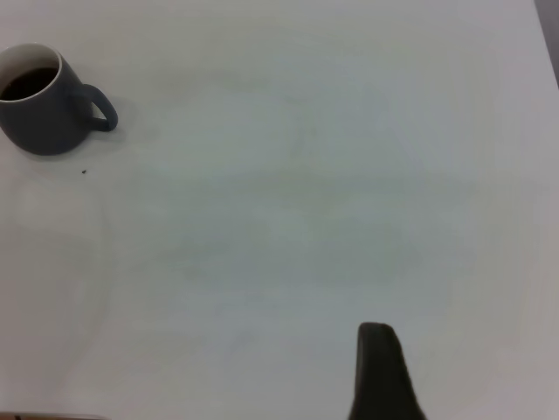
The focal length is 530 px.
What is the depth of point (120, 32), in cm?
63.1
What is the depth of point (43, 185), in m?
0.535
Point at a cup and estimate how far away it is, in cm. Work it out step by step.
Position in the image: (40, 104)
Edge pixels: (58, 52), (58, 153)
Span in pixels = 153 - 52 = 101 px
True span ~ 10.1 cm
Depth = focal length * true span / span in pixels = 530 * 10.1 / 101 = 53.0 cm
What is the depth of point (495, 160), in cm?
54.7
